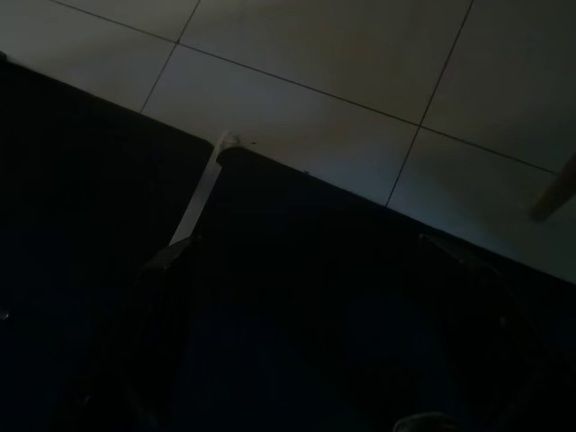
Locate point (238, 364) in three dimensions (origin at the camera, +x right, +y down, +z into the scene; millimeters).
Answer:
(-47, 139, 337)

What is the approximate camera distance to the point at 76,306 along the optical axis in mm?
361

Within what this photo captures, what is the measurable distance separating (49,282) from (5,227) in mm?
84

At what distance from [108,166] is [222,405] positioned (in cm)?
27.3

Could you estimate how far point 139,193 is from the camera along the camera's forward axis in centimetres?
38.1

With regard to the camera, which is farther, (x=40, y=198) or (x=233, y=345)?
(x=40, y=198)

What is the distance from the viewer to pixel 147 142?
392 mm

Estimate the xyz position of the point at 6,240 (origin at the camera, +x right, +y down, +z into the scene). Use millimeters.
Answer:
(-304, 26, 382)

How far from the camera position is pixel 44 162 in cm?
39.8

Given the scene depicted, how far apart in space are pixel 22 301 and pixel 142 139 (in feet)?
0.69

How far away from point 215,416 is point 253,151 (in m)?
0.26

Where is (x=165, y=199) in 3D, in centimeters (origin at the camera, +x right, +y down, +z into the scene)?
(-13.0, -1.8, 37.8)

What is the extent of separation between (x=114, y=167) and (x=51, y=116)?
0.10 meters

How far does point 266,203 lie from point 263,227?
0.02 m

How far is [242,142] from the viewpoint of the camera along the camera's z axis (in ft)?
1.26

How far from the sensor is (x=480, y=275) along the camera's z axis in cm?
7.6

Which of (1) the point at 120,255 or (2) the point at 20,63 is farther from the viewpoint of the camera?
(2) the point at 20,63

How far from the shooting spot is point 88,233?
377 mm

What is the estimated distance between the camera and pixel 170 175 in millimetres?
383

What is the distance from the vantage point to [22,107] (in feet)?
1.36
